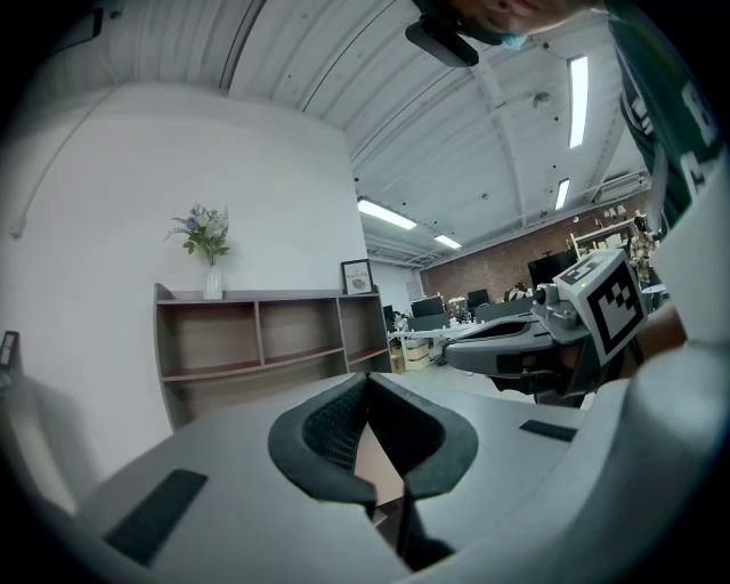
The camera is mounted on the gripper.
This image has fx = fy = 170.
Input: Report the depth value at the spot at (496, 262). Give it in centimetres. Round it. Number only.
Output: 497
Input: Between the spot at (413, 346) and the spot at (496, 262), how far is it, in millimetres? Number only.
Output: 4150
